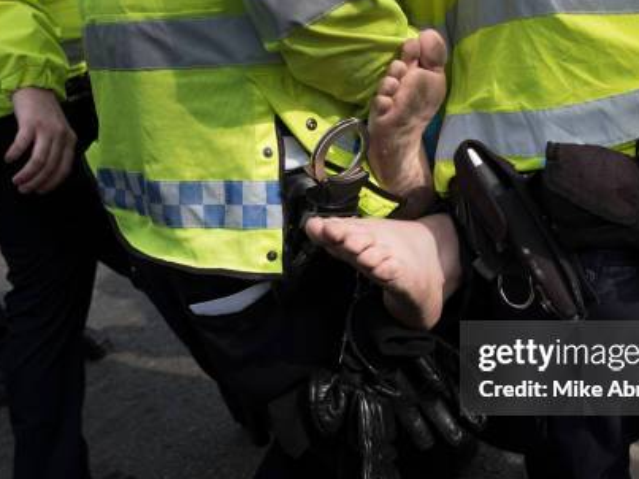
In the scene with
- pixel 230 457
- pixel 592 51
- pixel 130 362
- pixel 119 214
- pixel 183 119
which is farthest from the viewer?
pixel 130 362

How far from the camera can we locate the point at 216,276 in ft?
4.16

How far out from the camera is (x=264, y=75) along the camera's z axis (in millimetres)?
1187

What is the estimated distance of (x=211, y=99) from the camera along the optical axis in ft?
3.93

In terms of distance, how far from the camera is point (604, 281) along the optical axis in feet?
3.53

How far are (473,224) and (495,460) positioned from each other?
1.39 metres

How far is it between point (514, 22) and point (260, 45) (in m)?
0.39

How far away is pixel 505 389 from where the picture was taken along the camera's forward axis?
4.07 ft

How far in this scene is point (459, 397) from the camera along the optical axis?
4.27ft

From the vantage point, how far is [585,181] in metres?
0.98

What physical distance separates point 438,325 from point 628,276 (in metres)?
0.36

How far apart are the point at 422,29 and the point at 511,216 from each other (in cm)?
41

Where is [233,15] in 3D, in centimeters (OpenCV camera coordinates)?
(-13, -34, 116)

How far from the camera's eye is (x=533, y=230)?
3.43 feet

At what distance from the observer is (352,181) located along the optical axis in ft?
3.84

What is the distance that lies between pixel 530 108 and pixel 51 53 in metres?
1.18

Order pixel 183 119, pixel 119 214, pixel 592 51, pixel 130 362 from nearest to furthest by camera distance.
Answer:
pixel 592 51 → pixel 183 119 → pixel 119 214 → pixel 130 362

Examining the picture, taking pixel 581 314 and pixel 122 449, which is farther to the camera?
pixel 122 449

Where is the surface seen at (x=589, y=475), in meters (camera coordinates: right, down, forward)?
(0.44, 0.38, 1.17)

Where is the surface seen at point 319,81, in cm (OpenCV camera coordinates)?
(0, -24, 117)

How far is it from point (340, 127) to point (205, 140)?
224mm

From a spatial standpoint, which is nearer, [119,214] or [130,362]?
[119,214]

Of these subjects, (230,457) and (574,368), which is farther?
(230,457)
